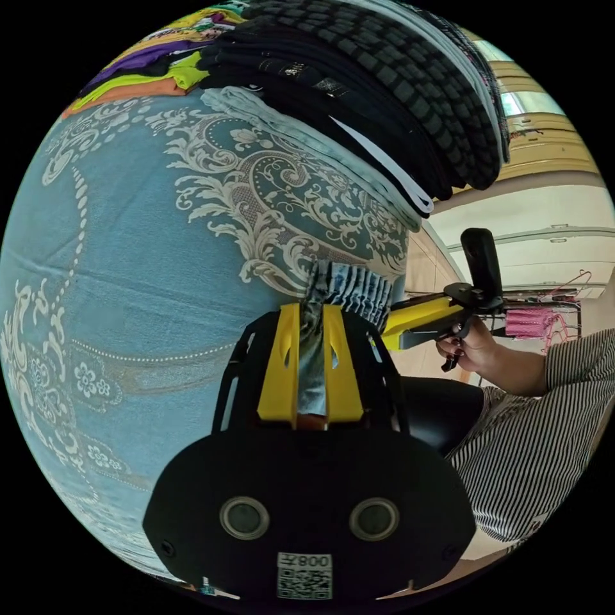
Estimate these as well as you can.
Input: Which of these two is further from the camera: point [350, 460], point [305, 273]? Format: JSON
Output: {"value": "point [305, 273]"}
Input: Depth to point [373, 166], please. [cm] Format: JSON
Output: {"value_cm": 19.3}
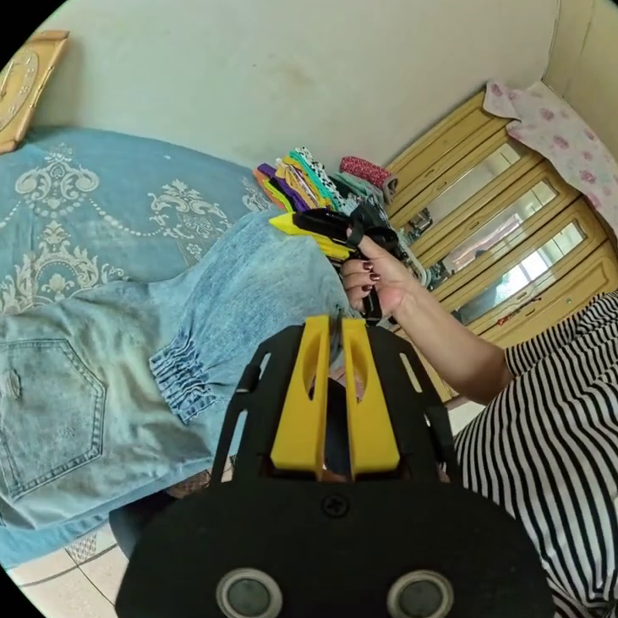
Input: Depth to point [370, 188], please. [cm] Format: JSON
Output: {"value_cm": 130.8}
